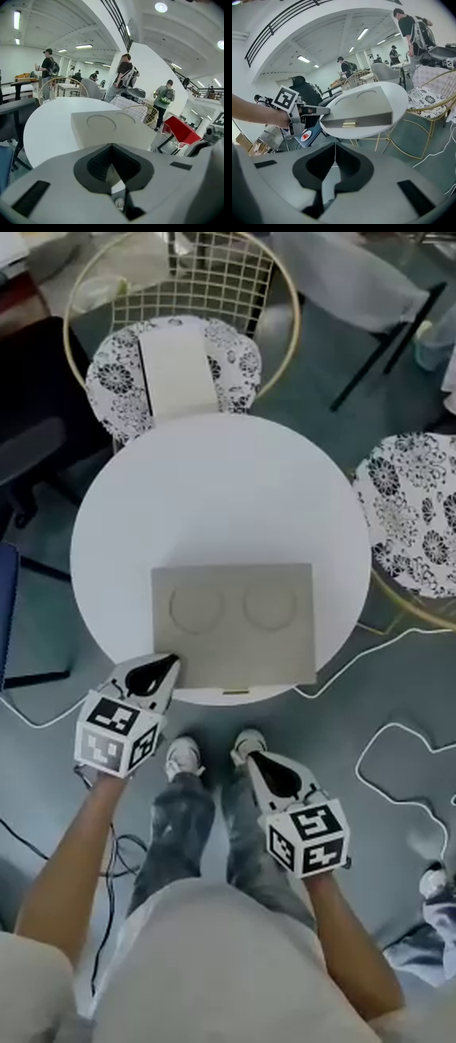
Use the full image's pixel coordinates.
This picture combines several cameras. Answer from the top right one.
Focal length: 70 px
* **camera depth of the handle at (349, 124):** 19.8cm
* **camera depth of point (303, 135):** 65.5cm
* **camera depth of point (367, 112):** 17.5cm
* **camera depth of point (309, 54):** 242.3cm
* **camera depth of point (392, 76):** 76.0cm
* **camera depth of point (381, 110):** 15.7cm
